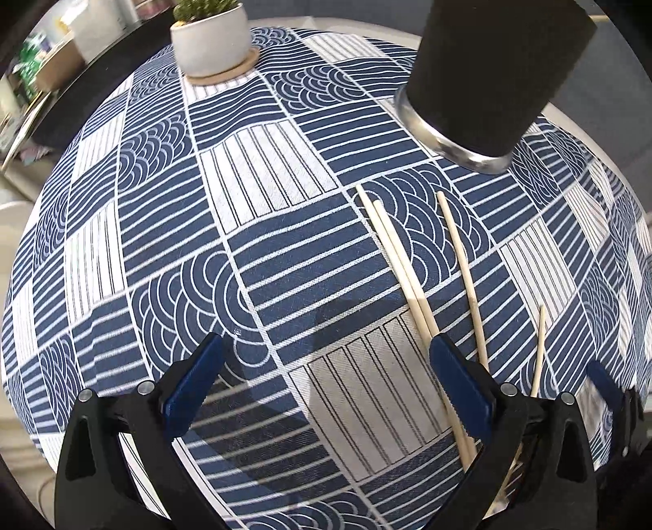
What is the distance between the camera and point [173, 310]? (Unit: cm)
11.6 centimetres

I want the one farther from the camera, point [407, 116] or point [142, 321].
point [407, 116]

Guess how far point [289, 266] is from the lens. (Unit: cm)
12.6 centimetres

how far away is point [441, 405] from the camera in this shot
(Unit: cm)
10.6 centimetres

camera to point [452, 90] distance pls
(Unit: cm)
11.7 centimetres

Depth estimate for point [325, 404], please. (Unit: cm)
10.6 centimetres

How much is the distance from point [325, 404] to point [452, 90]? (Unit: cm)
19.6 centimetres

